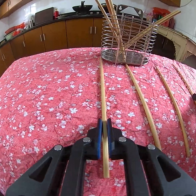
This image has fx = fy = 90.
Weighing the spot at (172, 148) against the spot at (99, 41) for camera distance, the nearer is the spot at (172, 148).
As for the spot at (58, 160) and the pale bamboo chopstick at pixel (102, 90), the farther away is the pale bamboo chopstick at pixel (102, 90).
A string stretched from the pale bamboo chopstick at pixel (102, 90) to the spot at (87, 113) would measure 5 centimeters.
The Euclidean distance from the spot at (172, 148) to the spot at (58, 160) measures 15 centimeters.
